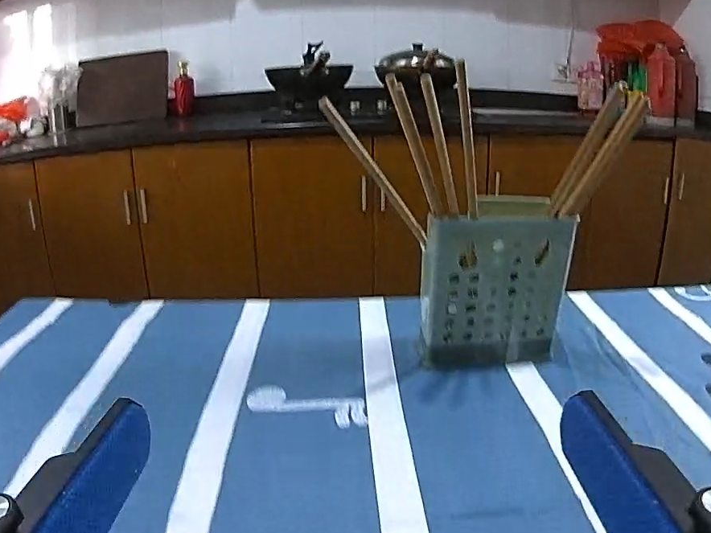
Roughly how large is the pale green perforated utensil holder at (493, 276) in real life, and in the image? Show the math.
Physical size ≈ 15.6 cm
Edges: (496, 363), (501, 196)
Size in pixels = √((501 - 496)² + (363 - 196)²) = 167 px
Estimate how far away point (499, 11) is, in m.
1.920
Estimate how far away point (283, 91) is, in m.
1.657
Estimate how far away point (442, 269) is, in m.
0.407
